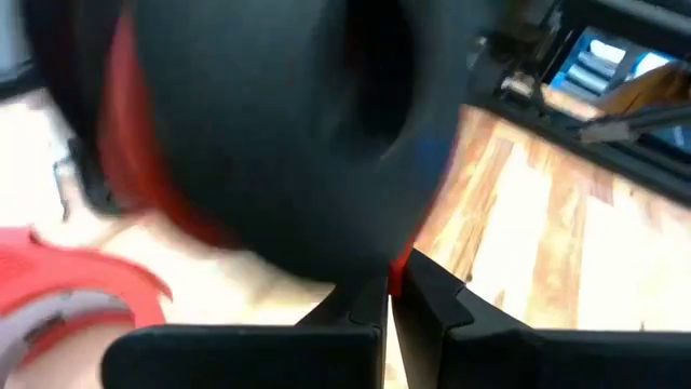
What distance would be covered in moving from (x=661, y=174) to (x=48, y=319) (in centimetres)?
63.3

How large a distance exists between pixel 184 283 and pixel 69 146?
16.0 cm

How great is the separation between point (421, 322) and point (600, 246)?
1.248 feet

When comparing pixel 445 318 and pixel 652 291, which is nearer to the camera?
pixel 445 318

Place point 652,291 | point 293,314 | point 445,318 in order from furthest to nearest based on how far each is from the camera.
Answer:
1. point 652,291
2. point 293,314
3. point 445,318

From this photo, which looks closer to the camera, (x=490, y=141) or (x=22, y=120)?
(x=22, y=120)

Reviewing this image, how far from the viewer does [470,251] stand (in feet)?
1.047

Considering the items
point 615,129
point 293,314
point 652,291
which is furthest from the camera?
point 615,129

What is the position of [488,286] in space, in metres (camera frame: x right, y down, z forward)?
(0.119, 0.076, 0.297)

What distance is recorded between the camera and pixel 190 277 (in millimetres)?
250

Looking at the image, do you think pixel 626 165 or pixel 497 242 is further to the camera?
pixel 626 165

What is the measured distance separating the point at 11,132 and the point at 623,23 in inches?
36.93

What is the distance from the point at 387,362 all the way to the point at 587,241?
0.263m

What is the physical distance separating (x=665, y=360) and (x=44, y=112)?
44.6cm

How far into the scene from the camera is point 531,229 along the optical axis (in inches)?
13.97

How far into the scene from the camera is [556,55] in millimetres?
794

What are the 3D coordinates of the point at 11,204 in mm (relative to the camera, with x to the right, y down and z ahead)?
(-253, 5, 259)

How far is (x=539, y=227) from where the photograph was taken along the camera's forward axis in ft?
1.180

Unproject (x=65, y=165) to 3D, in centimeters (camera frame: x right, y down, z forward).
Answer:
(-23.6, -2.7, 28.7)

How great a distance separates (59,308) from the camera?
19.4 centimetres

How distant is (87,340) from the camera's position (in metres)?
0.210

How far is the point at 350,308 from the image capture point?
0.065 meters

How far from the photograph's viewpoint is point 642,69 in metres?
1.130
